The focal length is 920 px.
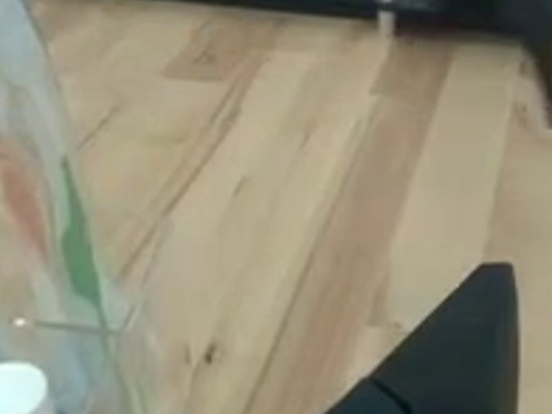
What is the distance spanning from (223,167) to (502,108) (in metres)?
0.167

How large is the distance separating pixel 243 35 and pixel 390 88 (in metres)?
0.124

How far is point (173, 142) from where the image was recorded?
20.82 inches

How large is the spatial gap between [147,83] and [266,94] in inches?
2.90

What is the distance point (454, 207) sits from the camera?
1.508ft

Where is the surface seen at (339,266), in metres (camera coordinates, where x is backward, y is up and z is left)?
(-0.432, -0.027, -0.031)

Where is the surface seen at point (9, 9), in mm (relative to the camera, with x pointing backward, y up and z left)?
(-238, 49, 63)

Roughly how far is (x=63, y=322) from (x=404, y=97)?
30.1 centimetres

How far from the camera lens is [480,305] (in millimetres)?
89

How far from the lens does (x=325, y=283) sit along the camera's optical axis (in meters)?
0.424

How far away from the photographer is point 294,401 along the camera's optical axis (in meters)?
0.371

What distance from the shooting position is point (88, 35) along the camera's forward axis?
0.644m

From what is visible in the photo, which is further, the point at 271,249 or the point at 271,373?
the point at 271,249

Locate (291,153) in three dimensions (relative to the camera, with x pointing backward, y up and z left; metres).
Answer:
(-0.512, 0.030, -0.010)

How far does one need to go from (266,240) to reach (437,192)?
9.2cm

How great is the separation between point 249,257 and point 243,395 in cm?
8.5

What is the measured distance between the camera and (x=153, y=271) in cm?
44.1

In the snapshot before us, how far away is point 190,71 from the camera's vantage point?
1.952 feet

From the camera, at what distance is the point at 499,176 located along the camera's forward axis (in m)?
0.479
